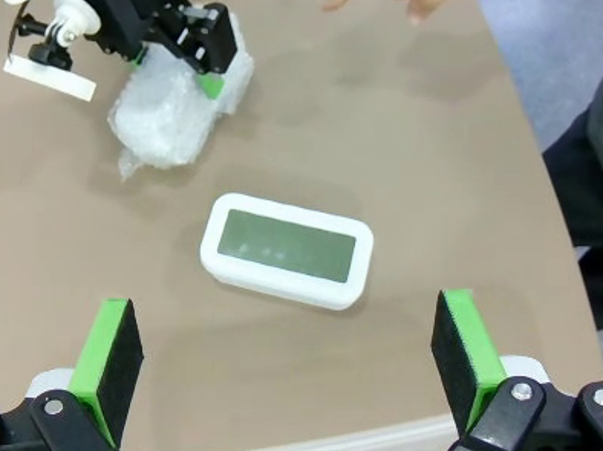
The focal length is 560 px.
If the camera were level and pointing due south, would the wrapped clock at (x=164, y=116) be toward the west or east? East
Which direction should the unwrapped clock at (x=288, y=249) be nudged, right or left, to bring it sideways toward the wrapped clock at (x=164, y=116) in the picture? Left
